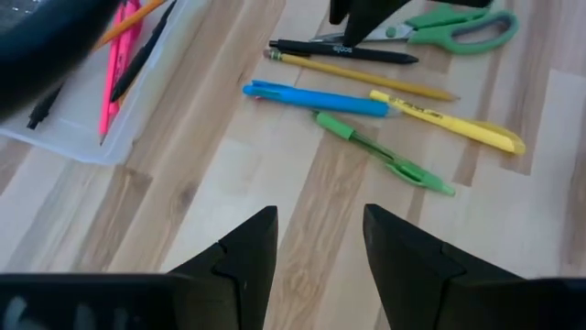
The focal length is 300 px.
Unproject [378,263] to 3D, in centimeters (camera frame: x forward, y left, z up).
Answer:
(9.2, -2.6, -3.0)

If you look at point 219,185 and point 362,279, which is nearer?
point 362,279

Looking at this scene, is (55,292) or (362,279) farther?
(362,279)

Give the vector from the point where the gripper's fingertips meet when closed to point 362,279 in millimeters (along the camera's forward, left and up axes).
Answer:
(127, -44, -70)

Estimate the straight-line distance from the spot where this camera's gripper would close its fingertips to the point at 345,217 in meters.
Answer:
0.15

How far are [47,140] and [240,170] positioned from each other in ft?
0.64

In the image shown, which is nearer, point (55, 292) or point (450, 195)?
point (55, 292)

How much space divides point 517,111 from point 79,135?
41.2 centimetres

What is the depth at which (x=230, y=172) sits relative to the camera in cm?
26.9

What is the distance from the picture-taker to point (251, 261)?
6.9cm

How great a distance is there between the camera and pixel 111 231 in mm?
261

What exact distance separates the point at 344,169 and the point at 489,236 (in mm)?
129

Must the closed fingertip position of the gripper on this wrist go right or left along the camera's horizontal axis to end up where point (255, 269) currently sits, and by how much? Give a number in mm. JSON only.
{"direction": "left", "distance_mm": 20}

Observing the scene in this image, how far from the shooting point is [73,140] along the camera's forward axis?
0.930 feet

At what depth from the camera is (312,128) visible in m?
0.28

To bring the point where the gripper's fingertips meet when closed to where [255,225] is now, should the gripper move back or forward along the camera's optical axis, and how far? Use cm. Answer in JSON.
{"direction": "back", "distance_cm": 2.2}

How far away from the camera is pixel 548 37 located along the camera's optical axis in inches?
11.21

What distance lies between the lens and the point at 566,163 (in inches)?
9.89

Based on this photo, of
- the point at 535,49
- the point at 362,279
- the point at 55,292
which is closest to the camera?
the point at 55,292

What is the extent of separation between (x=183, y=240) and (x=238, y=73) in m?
0.17

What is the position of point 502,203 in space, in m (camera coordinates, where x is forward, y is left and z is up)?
(0.246, -0.173, -0.029)

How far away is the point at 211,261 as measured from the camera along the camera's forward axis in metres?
0.07

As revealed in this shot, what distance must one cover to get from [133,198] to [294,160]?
0.15 metres

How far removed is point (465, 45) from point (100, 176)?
1.206 ft

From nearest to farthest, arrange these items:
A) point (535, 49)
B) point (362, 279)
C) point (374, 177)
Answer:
1. point (362, 279)
2. point (374, 177)
3. point (535, 49)

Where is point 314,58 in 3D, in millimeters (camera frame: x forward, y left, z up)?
(295, -19, 109)

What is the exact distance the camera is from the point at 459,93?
0.901 ft
